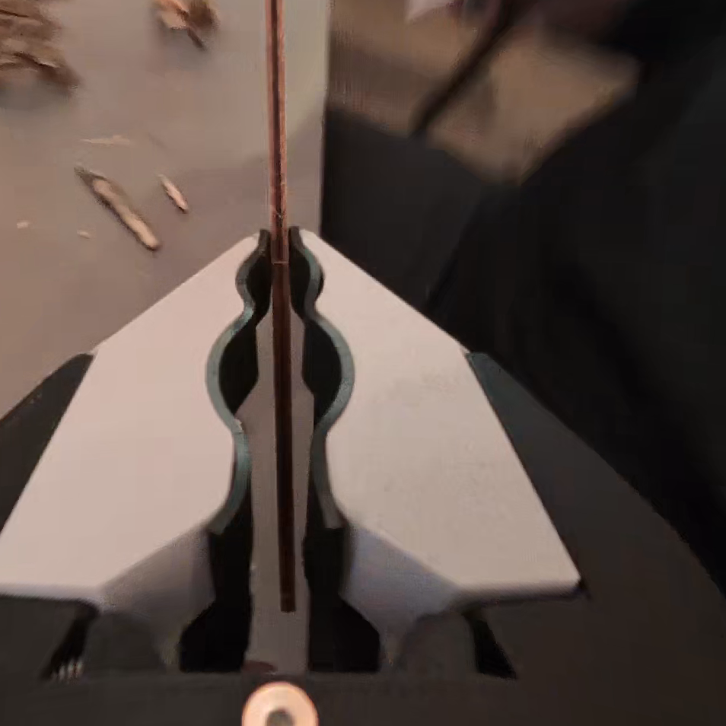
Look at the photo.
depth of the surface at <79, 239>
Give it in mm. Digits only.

268

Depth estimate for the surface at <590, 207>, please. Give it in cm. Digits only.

26.6

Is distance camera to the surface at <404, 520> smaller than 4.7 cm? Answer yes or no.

no

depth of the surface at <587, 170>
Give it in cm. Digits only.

28.1

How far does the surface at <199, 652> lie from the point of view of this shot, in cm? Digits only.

24.4

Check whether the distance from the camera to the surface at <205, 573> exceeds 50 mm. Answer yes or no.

yes

